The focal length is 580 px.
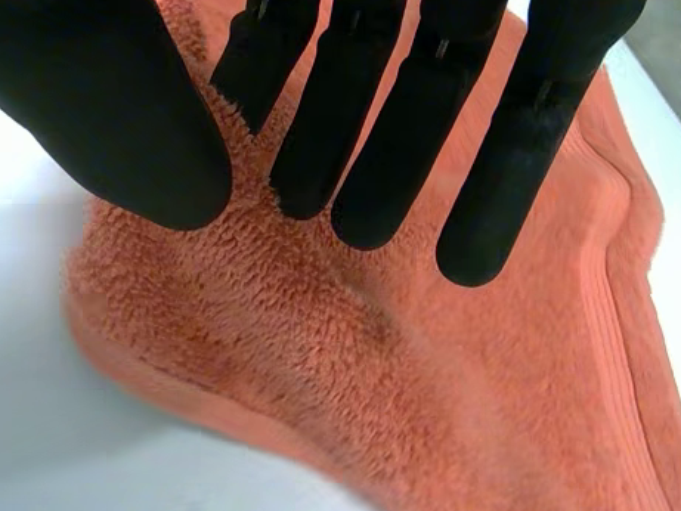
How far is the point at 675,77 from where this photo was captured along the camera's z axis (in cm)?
63.4

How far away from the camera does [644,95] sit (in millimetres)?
603

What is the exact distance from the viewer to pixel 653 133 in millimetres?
563

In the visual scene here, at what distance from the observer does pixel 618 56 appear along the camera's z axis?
616 millimetres

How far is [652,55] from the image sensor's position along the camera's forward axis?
2.113ft

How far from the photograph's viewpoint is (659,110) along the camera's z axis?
2.009 ft

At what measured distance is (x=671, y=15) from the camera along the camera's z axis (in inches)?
24.69
